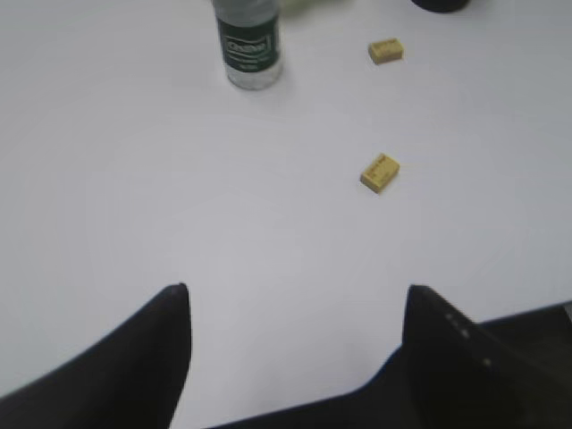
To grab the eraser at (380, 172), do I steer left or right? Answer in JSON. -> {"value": "right"}
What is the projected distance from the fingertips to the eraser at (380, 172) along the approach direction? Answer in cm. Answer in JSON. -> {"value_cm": 25.6}
